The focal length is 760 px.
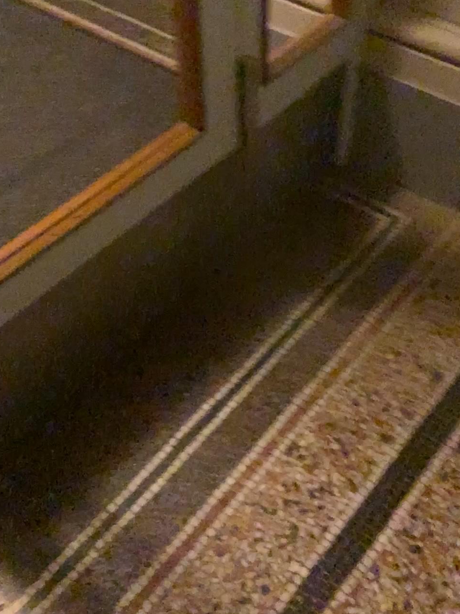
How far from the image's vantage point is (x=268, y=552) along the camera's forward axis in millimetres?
1356

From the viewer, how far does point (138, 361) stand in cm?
160

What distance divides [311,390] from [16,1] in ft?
5.90

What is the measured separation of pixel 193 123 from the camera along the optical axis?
1.61m

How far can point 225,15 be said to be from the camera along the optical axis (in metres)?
1.27

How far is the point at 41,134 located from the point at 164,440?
101cm

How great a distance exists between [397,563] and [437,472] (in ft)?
0.62

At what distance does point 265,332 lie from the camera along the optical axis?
164 cm

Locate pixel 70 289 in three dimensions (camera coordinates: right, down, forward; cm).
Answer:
(-28, -3, 134)

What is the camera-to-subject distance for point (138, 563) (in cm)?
135

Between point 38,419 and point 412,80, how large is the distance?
1087 millimetres

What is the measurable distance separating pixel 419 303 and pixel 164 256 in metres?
0.58

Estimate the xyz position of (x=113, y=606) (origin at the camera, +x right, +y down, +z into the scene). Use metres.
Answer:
(-0.19, 0.49, 1.31)

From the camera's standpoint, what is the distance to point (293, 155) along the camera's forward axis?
170 cm

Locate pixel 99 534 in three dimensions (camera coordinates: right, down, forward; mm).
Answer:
(-230, 397, 1378)

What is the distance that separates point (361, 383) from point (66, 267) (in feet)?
2.10

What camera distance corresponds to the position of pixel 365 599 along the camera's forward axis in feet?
4.28

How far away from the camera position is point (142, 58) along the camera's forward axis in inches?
89.7
